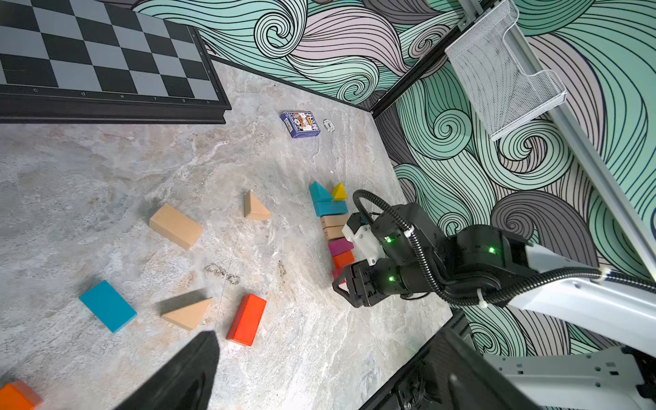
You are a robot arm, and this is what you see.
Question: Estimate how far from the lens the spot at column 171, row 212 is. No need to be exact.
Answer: I'd estimate 31 cm.

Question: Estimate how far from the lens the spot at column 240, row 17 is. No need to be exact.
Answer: I'd estimate 48 cm.

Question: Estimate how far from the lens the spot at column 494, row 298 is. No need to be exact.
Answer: I'd estimate 26 cm.

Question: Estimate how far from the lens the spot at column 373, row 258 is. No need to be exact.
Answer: I'd estimate 37 cm.

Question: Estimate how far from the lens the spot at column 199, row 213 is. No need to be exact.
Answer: I'd estimate 36 cm.

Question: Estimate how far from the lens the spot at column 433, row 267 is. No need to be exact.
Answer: I'd estimate 28 cm.

